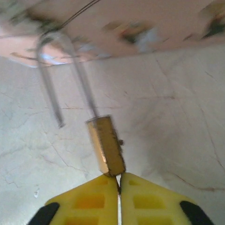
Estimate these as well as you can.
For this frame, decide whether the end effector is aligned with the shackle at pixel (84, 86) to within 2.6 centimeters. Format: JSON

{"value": false}

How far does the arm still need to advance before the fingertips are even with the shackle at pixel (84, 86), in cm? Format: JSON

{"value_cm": 8.5}

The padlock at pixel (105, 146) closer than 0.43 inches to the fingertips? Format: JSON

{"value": false}

